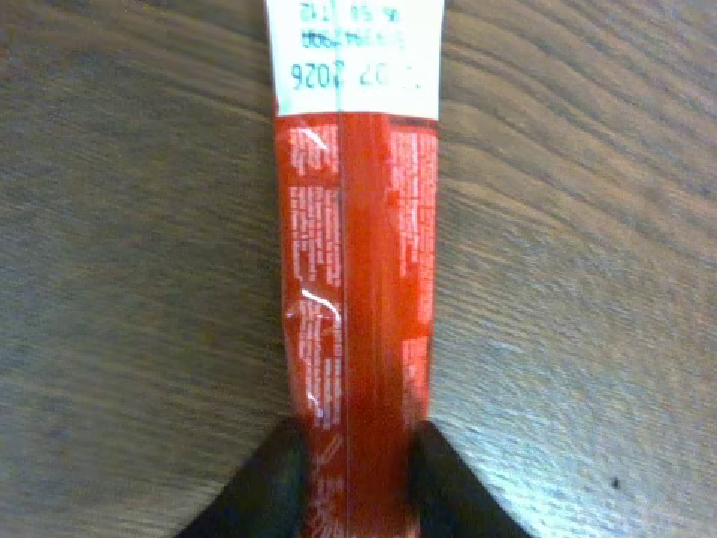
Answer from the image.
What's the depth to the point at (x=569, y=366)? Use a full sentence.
Measured from the camera, the point at (x=569, y=366) is 10.8 cm away.
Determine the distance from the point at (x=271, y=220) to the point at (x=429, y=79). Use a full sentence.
The 3D distance between the point at (x=271, y=220) and the point at (x=429, y=79) comes to 4.0 cm.
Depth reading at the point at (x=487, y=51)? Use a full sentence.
The scene depth at the point at (x=487, y=51) is 10.1 cm.
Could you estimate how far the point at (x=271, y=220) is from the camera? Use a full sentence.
The image puts the point at (x=271, y=220) at a depth of 9.5 cm.
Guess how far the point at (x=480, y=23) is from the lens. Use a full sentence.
Along the camera's viewing axis, the point at (x=480, y=23) is 10.0 cm out.
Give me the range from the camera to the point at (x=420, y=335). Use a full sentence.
The camera's distance to the point at (x=420, y=335) comes out to 9.2 cm.
